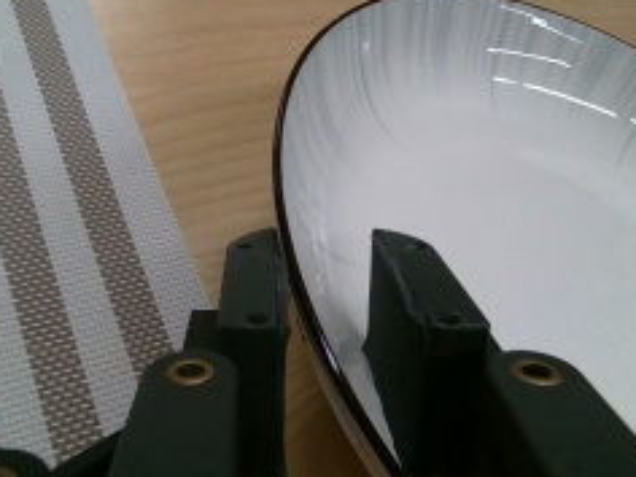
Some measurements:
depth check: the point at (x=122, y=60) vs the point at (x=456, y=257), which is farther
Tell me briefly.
Looks like the point at (x=122, y=60).
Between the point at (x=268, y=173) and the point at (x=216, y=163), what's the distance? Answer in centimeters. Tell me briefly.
Straight line: 1.7 centimetres.
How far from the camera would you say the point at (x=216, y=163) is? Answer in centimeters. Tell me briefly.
18.9 centimetres, roughly.
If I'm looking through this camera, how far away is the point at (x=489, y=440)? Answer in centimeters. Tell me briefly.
7.2 centimetres from the camera.
